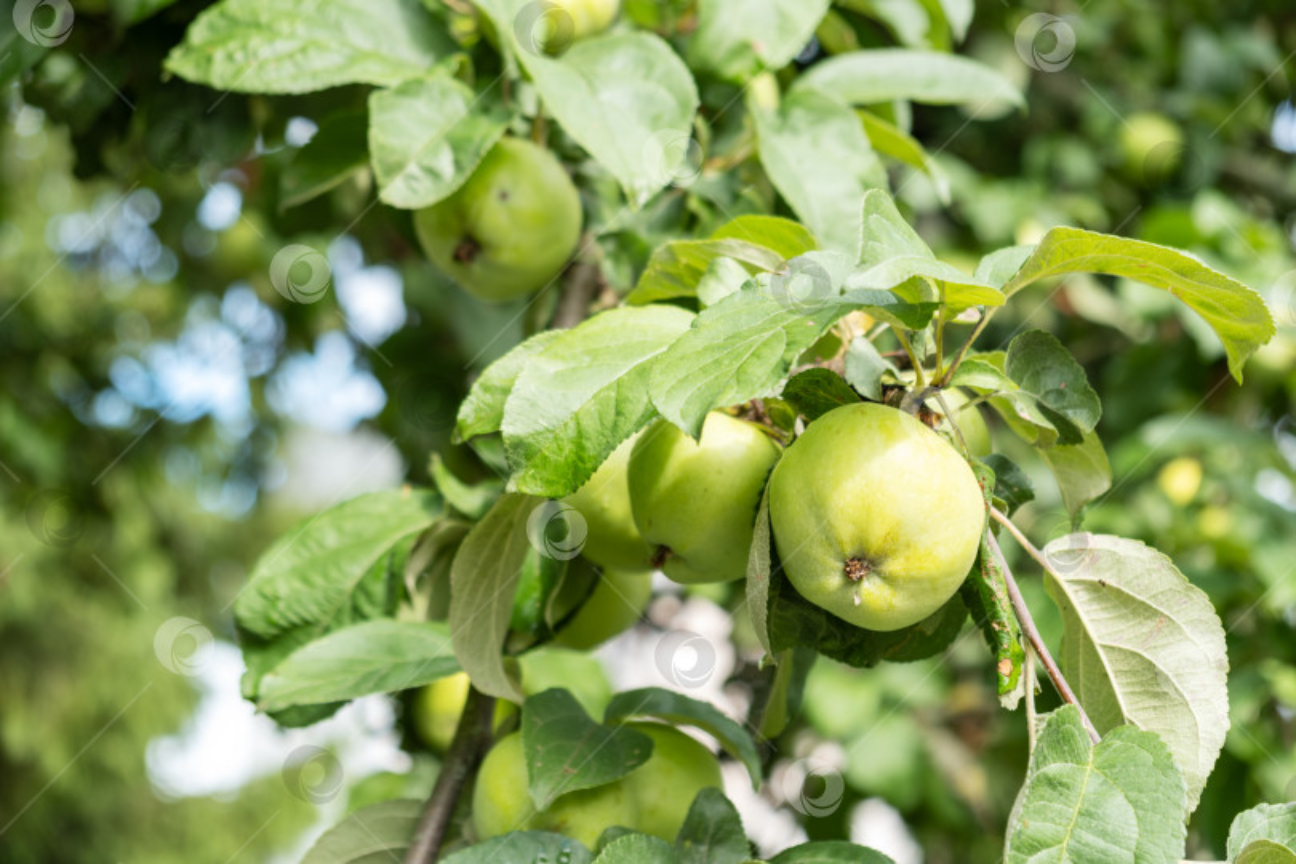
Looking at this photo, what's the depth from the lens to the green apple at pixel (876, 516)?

20.2 inches

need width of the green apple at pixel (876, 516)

2.6 inches

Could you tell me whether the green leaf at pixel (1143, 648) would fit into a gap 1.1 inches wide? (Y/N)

N

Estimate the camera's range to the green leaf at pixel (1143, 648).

22.2 inches

